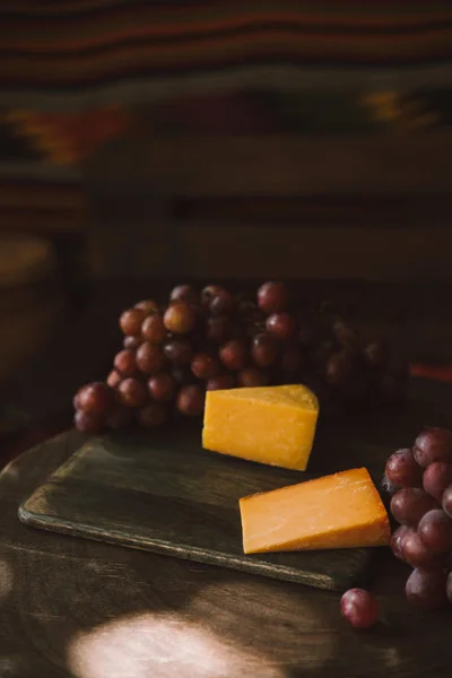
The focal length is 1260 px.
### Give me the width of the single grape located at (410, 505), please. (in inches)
0.8in

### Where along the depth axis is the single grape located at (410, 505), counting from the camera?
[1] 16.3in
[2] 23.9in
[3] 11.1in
2

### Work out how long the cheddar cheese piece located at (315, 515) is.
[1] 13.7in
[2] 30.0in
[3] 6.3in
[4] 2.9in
4

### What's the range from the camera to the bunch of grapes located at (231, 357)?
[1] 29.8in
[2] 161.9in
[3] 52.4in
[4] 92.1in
1

